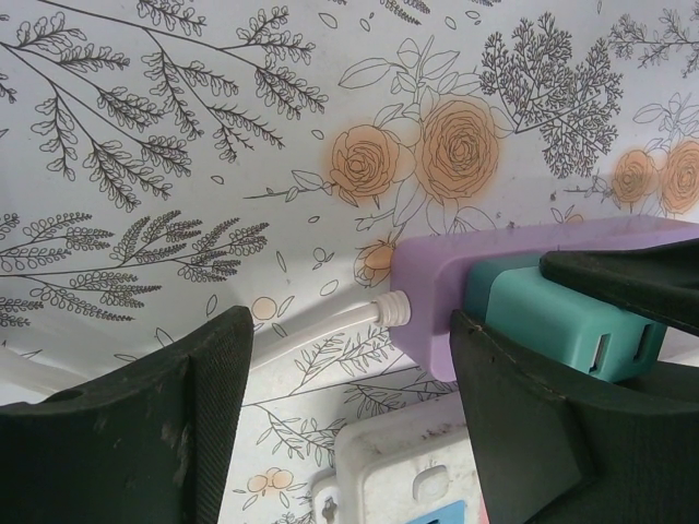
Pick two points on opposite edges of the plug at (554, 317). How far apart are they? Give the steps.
Physical span ~ 5.0 cm
Endpoints: (490, 289), (653, 362)
Span in pixels = sqrt((653 - 490)**2 + (362 - 289)**2) = 179 px
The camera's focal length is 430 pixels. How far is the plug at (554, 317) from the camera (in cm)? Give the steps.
Distance = focal length * physical span / span in pixels = 430 * 5.0 / 179 = 12.0 cm
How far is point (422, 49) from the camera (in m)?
0.16
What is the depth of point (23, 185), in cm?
12.2
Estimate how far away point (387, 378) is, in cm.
18.6
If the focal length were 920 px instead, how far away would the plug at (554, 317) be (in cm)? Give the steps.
Distance = focal length * physical span / span in pixels = 920 * 5.0 / 179 = 25.7 cm
